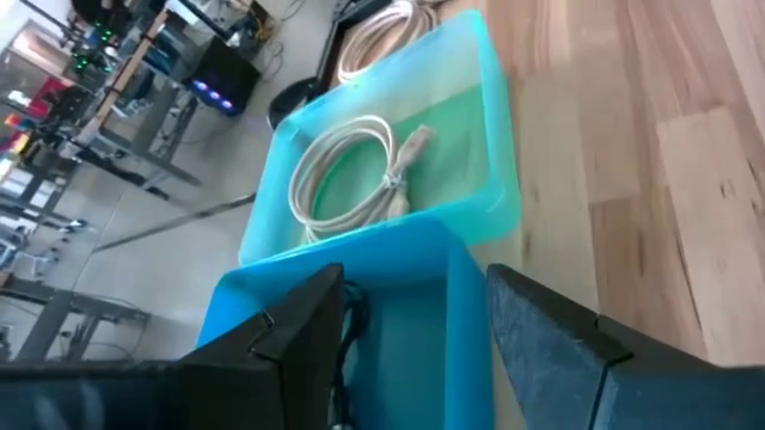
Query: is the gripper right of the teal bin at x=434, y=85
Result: no
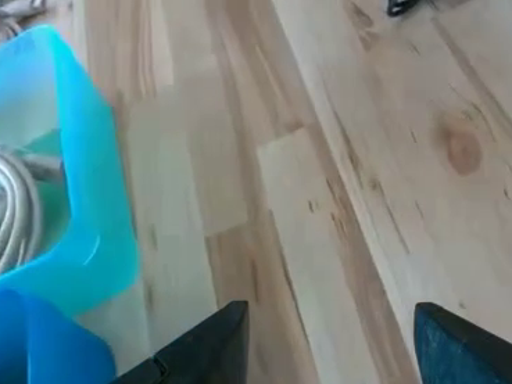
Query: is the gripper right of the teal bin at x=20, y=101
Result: yes
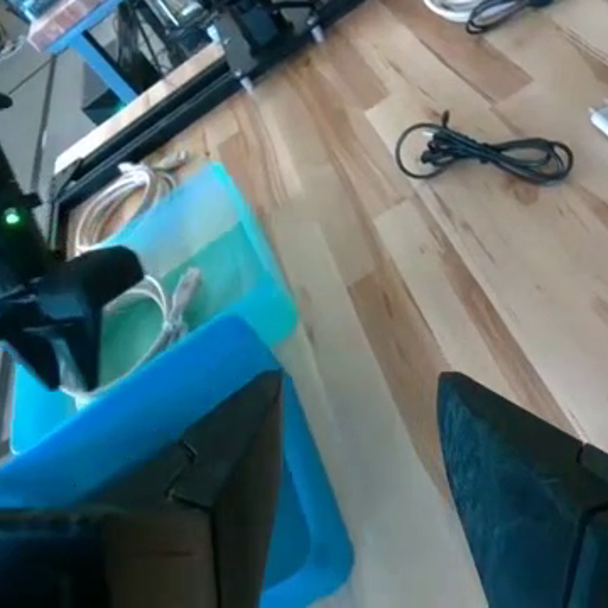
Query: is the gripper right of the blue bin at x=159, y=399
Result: yes
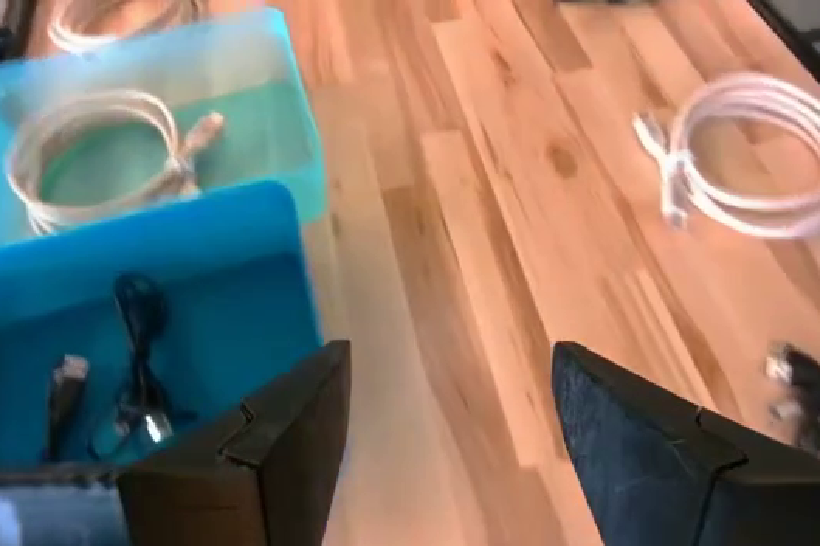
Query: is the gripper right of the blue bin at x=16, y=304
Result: yes
